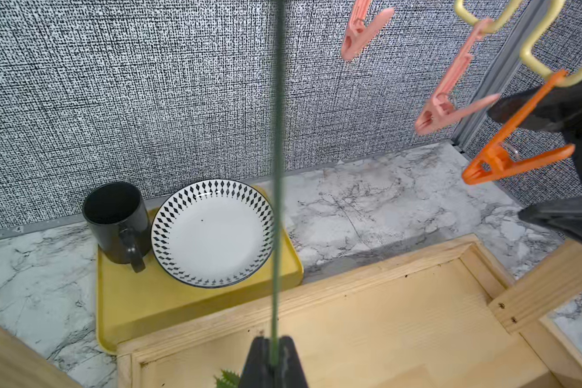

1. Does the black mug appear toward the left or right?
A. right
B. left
B
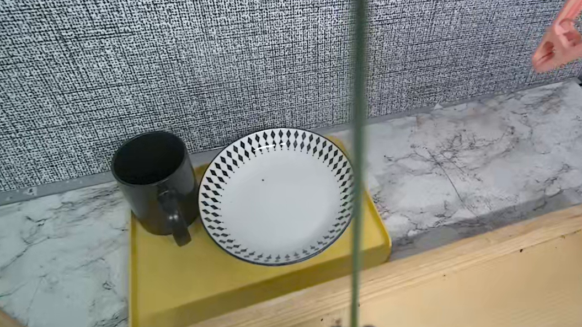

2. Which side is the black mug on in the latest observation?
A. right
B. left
B
